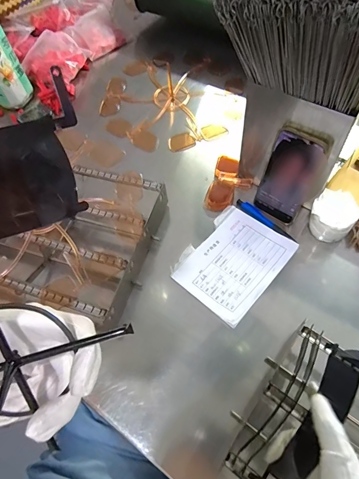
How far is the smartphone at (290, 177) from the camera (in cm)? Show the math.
Edges: (313, 140), (281, 222)
Physical size across the line of sight ~ 13.9 cm
Apparent size = sqrt((313 - 281)**2 + (222 - 140)**2) = 88 px
Focal length ~ 340 px
Depth = focal length * physical size / apparent size = 340 * 13.9 / 88 = 53.7 cm
